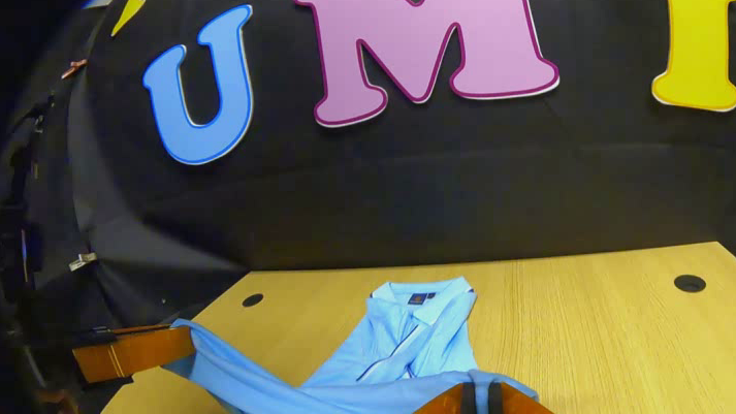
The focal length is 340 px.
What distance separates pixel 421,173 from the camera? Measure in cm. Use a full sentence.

The camera is separated from pixel 421,173 by 50.6cm.

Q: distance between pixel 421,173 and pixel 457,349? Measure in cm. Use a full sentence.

The distance from pixel 421,173 to pixel 457,349 is 29.7cm.

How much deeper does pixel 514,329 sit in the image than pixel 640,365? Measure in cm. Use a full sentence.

From the camera, pixel 514,329 is more distant than pixel 640,365 by 14.1cm.

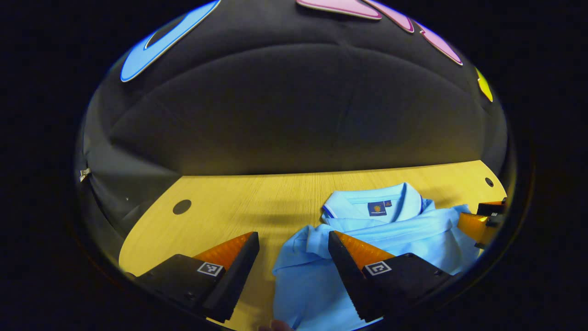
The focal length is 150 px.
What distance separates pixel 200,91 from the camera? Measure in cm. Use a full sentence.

The camera is separated from pixel 200,91 by 14.7cm.

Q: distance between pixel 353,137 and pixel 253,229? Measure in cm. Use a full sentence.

The distance from pixel 353,137 to pixel 253,229 is 21.4cm.

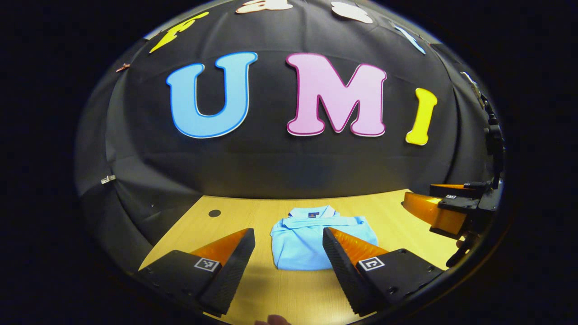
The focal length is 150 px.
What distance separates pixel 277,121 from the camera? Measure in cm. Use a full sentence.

The camera is separated from pixel 277,121 by 40.8cm.

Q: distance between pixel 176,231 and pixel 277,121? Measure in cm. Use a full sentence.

The distance from pixel 176,231 to pixel 277,121 is 55.8cm.

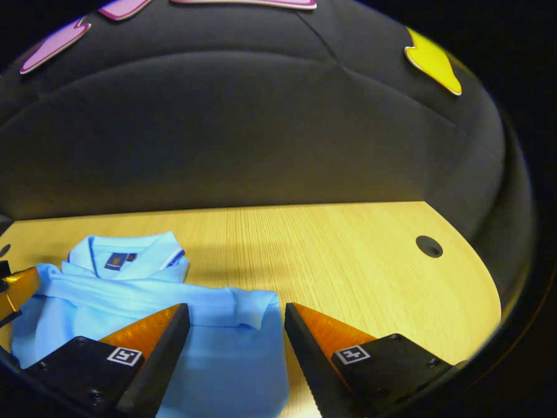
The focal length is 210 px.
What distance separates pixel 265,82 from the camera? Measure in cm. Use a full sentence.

The camera is separated from pixel 265,82 by 16.1cm.

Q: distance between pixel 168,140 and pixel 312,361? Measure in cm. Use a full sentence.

The distance from pixel 168,140 to pixel 312,361 is 24.6cm.

